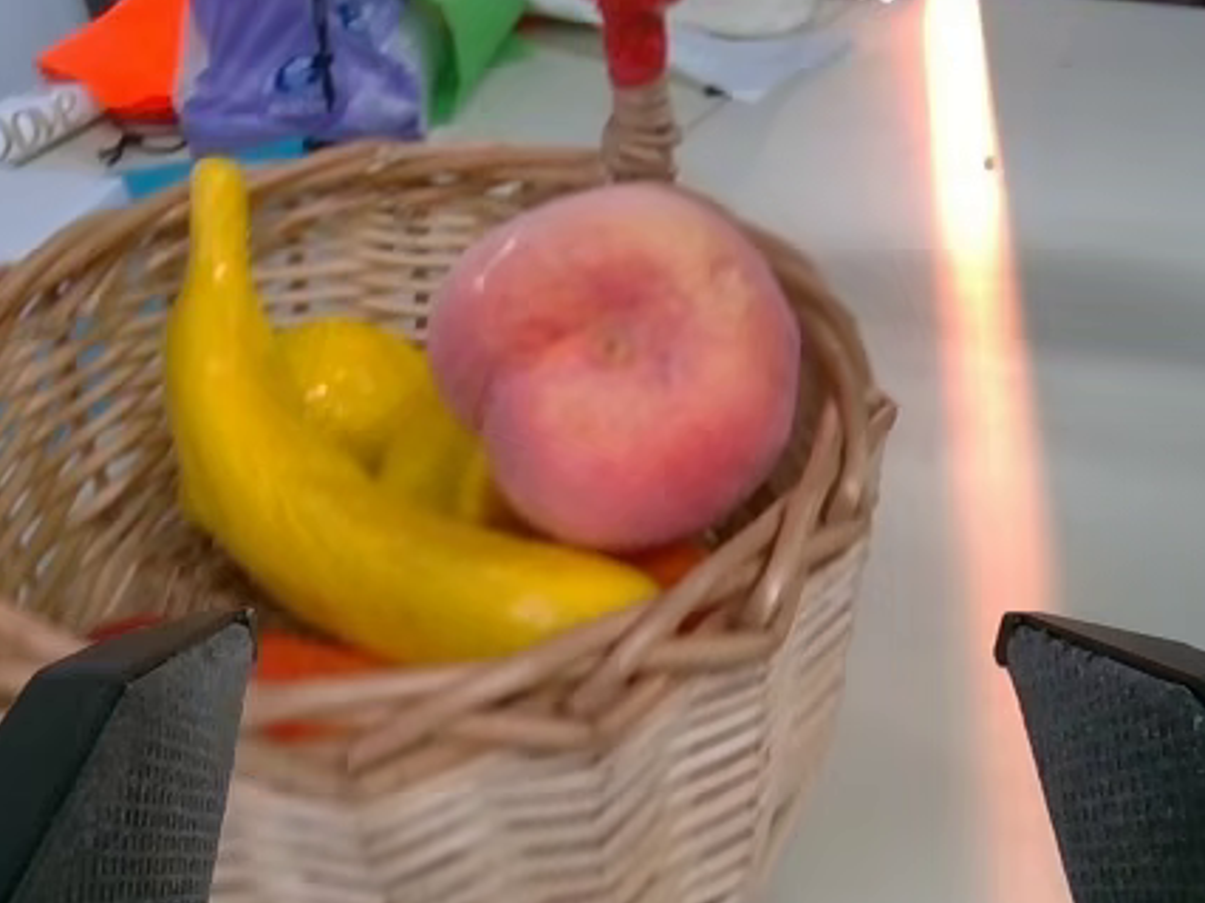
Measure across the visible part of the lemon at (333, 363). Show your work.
Real size ≈ 3.9 cm
Edges: (289, 330), (405, 416)
Size in the image = √((405 - 289)² + (416 - 330)²) = 144 px
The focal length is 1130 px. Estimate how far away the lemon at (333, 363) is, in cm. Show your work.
Depth = focal length · real size / size in the image = 1130 · 3.9 / 144 = 30.6 cm
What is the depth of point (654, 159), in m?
0.27
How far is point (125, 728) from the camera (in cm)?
7.5
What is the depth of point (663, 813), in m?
0.19
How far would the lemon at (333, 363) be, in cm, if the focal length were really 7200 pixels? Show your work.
Depth = focal length · real size / size in the image = 7200 · 3.9 / 144 = 195.0 cm
